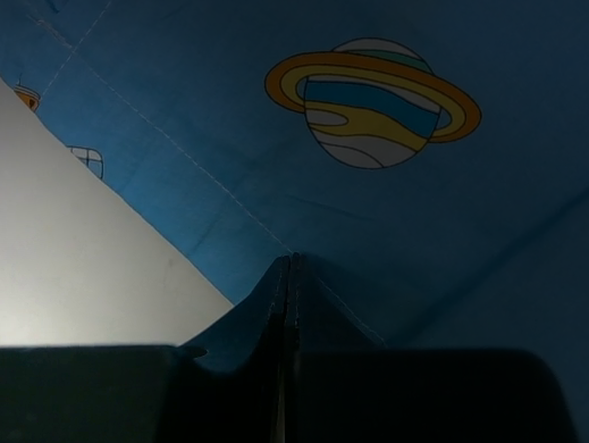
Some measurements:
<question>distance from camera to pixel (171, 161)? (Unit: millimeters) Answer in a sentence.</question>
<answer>The camera is separated from pixel (171, 161) by 154 millimeters.</answer>
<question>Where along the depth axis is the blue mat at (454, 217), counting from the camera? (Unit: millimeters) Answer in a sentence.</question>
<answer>The distance from the camera to the blue mat at (454, 217) is 134 millimeters.</answer>
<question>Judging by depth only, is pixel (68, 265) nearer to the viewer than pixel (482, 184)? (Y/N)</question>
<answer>N</answer>
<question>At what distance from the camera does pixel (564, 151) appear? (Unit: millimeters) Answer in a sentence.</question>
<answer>The camera's distance to pixel (564, 151) comes out to 121 millimeters.</answer>
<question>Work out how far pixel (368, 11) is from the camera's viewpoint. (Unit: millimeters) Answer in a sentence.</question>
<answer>The camera's distance to pixel (368, 11) comes out to 126 millimeters.</answer>
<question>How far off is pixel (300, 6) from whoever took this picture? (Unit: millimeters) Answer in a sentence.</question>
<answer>The camera's distance to pixel (300, 6) comes out to 130 millimeters.</answer>
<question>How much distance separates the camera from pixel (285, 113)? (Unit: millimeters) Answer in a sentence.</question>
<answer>From the lens, pixel (285, 113) is about 140 millimeters away.</answer>
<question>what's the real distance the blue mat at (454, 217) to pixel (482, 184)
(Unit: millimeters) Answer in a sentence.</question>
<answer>The Euclidean distance from the blue mat at (454, 217) to pixel (482, 184) measures 13 millimeters.</answer>
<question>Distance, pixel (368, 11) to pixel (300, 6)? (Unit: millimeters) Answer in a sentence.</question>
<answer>Pixel (368, 11) and pixel (300, 6) sit about 20 millimeters from each other.</answer>
